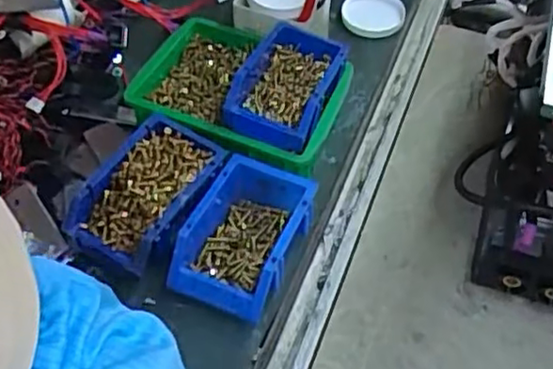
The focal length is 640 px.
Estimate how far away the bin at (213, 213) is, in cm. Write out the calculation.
Endpoints: (280, 169), (205, 304)
Physical size ≈ 16.8 cm
Size in pixels = sqrt((280 - 205)^2 + (304 - 169)^2) = 154 px
Depth = focal length * physical size / size in pixels = 640 * 16.8 / 154 = 69.8 cm
